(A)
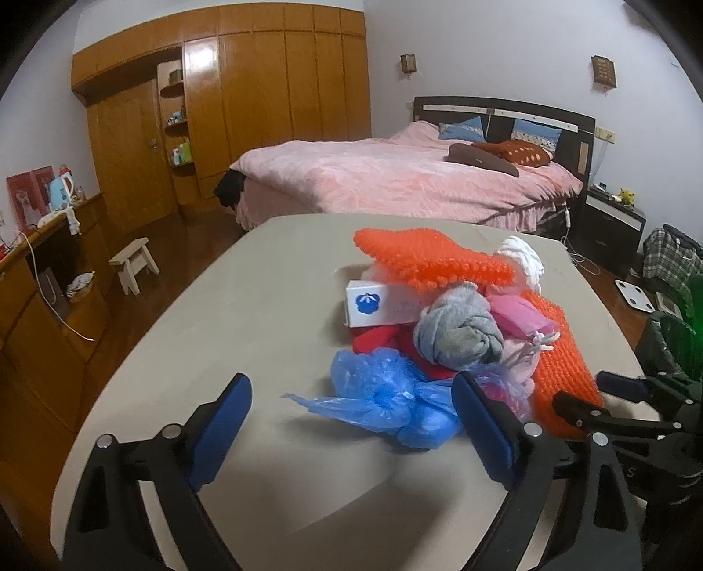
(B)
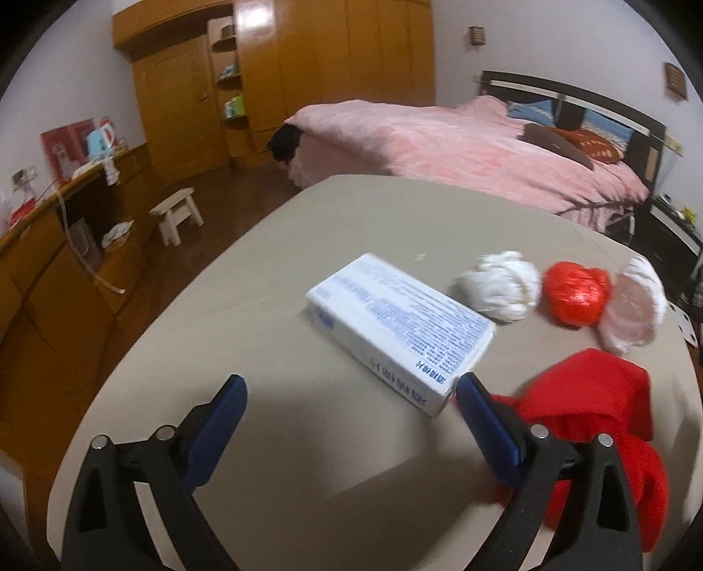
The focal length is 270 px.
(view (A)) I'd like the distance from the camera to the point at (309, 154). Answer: Around 113.7 cm
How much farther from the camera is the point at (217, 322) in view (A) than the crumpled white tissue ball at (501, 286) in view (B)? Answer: 10.6 cm
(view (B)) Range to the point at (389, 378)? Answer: Around 14.2 cm
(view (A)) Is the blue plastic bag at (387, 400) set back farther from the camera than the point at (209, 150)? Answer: No
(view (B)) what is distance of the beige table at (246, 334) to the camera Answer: Around 18.4 cm
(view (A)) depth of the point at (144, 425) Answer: Around 15.7 cm
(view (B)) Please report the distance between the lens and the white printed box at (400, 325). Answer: Around 13.9 cm
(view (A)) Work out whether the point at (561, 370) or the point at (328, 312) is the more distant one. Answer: The point at (328, 312)
